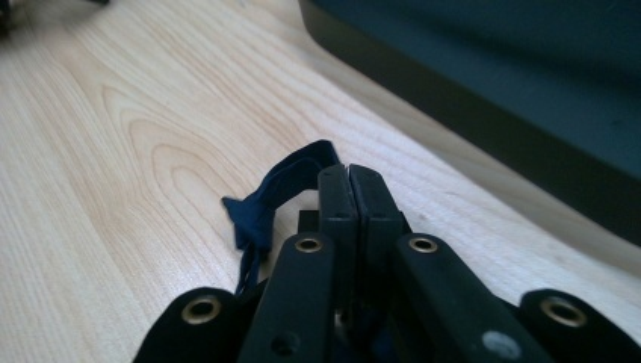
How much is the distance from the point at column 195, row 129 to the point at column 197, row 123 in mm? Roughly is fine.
4

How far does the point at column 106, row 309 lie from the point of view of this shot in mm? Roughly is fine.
135

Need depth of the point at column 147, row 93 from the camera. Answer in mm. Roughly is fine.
200

